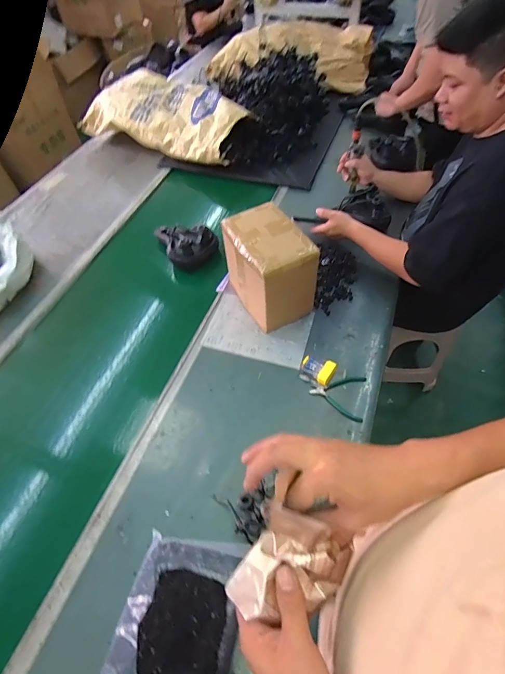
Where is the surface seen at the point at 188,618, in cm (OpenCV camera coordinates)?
(-11.8, 51.9, 66.7)

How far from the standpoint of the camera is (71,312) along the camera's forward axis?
119.9 cm

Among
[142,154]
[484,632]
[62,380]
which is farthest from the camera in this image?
[142,154]

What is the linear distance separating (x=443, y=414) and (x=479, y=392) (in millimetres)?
180

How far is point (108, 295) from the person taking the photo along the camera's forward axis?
122.6 cm

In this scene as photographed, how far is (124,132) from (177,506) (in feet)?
5.04

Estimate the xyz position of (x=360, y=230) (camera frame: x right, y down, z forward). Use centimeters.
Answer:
(33.7, -33.2, 113.0)

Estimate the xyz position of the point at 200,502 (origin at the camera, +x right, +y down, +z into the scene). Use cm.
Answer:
(-11.5, 36.7, 80.4)

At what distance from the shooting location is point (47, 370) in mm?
1054

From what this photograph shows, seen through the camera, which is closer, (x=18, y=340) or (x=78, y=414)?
(x=78, y=414)

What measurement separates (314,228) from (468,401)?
1.04 meters

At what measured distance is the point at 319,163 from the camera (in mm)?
1552

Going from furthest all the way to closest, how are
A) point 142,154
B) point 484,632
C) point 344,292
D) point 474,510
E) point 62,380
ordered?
point 142,154
point 344,292
point 62,380
point 474,510
point 484,632

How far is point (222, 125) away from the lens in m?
1.43

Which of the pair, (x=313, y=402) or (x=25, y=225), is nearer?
(x=313, y=402)

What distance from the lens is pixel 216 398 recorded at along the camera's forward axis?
0.95 meters

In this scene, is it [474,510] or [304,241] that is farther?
[304,241]

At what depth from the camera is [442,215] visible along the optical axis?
0.96m

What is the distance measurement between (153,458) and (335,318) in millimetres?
630

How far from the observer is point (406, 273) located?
1.05 metres

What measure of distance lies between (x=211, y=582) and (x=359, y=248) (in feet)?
3.29

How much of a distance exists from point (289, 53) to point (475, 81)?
1185 mm

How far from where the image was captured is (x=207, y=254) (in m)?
1.27
